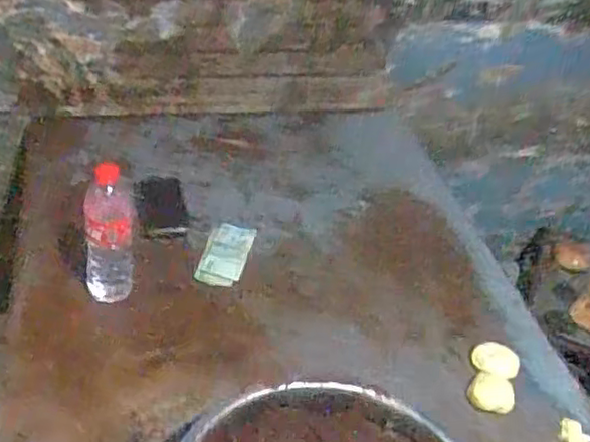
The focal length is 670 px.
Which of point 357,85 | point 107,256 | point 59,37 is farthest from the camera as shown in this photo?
point 357,85

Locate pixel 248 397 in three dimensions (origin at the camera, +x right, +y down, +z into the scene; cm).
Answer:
(-5.2, 19.9, 75.1)

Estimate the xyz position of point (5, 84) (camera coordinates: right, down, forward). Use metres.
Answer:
(-0.624, -0.294, 1.403)

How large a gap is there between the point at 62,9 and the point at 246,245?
2.106ft

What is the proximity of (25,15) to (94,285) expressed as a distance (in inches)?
25.89

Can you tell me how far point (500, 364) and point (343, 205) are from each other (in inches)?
16.16

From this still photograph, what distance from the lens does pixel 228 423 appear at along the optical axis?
735 millimetres

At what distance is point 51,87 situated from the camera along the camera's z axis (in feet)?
4.677

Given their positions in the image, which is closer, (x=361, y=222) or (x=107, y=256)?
(x=107, y=256)

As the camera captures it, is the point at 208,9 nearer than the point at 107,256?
No

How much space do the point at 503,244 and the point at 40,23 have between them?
1557 millimetres

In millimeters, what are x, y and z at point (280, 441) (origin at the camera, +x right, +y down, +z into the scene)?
(-16, 241, 729)

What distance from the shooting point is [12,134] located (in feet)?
4.781

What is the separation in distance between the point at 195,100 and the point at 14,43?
0.392m

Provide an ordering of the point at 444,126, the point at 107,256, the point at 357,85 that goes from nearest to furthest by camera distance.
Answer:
the point at 107,256, the point at 357,85, the point at 444,126

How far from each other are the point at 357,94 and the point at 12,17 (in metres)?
0.832

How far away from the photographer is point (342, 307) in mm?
1096

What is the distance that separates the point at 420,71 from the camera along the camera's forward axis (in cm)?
165.8

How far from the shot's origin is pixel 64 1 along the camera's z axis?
1319mm

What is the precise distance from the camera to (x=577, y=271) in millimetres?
2054

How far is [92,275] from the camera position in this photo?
98.5 cm

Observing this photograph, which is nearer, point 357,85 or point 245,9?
point 245,9

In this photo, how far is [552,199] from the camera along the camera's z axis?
211.3 cm
